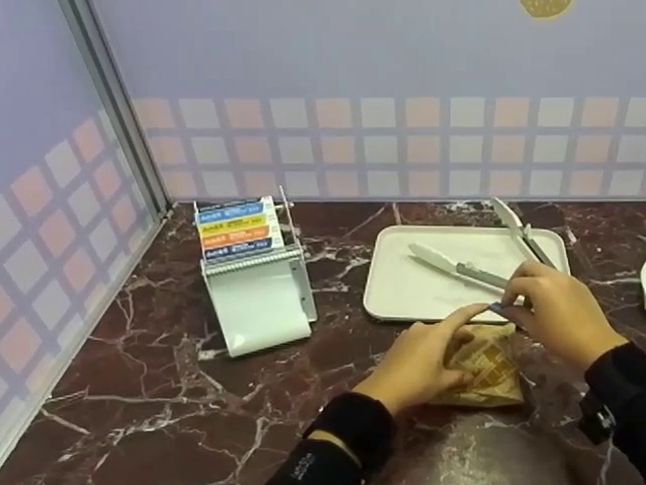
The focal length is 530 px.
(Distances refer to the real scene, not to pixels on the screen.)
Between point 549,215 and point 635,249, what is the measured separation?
6.29 inches

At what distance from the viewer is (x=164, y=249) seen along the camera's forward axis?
953 millimetres

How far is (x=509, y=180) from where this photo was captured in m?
0.974

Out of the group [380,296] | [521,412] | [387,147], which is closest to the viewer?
[521,412]

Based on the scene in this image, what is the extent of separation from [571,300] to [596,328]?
1.53 inches

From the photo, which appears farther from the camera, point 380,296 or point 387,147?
point 387,147

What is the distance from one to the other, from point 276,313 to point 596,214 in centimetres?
58.6

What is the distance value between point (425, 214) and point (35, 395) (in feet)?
2.105

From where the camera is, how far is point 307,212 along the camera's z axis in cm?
100.7

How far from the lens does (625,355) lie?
1.451 ft

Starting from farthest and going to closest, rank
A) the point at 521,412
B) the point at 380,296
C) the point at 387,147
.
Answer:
the point at 387,147, the point at 380,296, the point at 521,412

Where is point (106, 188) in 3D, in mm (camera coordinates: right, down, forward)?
(-348, -86, 985)

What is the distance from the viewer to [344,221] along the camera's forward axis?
3.146 ft

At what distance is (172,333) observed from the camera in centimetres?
78.4

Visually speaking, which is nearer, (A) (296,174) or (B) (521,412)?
(B) (521,412)

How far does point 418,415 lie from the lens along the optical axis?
608 mm

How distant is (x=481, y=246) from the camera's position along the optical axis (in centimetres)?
82.8

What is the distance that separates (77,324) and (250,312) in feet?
1.061

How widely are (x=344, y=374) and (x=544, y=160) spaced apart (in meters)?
0.566

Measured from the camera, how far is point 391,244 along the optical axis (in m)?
0.860

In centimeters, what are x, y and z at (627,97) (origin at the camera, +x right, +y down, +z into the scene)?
(51.9, -25.4, 84.0)

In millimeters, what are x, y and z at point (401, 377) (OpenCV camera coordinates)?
(78, 136, 520)

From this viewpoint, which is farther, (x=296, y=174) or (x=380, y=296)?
(x=296, y=174)
